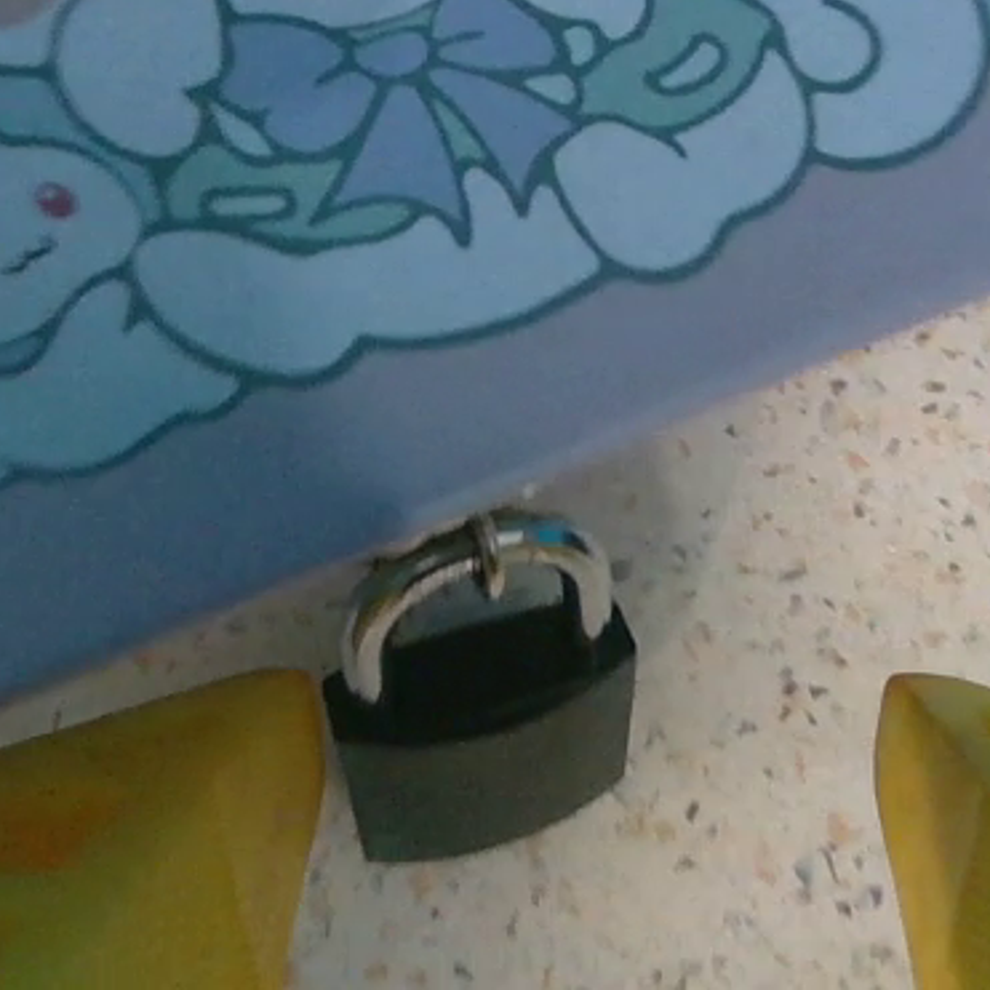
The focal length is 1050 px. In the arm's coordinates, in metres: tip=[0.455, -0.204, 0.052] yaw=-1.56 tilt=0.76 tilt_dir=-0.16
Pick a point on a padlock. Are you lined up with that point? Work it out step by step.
Padlock: at (481, 719)
Where the gripper would land if lowered vertically: (570, 725)
Offset right in the picture ≈ -0.009 m
Offset up in the picture ≈ 0.001 m
Picture right, in the arm's axes = (cos(yaw), sin(yaw)) = (cos(-1.56), sin(-1.56)) = (0.011, -1.000)
Picture up, in the arm's axes = (-sin(yaw), cos(yaw)) = (1.000, 0.011)
Move = offset right × picture right + offset up × picture up = -0.009 × (0.011, -1.000) + 0.001 × (1.000, 0.011) = (0.001, 0.009) m
Target = tip + move = (0.455, -0.204) + (0.001, 0.009) = (0.456, -0.195) m
Length of the move = √(0.001² + 0.009²) = 0.009 m
Lined up (within 0.02 m)? 0.009 < 0.02, so yes
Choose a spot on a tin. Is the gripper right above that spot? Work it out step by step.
Tin: at (532, 110)
Where the gripper would land if lowered vertically: (570, 725)
Offset right in the picture ≈ -0.010 m
Offset up in the picture ≈ 0.041 m
Picture right, in the arm's axes = (cos(yaw), sin(yaw)) = (cos(-1.56), sin(-1.56)) = (0.011, -1.000)
Picture up, in the arm's axes = (-sin(yaw), cos(yaw)) = (1.000, 0.011)
Move = offset right × picture right + offset up × picture up = -0.010 × (0.011, -1.000) + 0.041 × (1.000, 0.011) = (0.041, 0.010) m
Target = tip + move = (0.455, -0.204) + (0.041, 0.010) = (0.496, -0.194) m
Length of the move = √(0.041² + 0.010²) = 0.042 m
Lined up (within 0.02 m)? 0.042 ≥ 0.02, so no
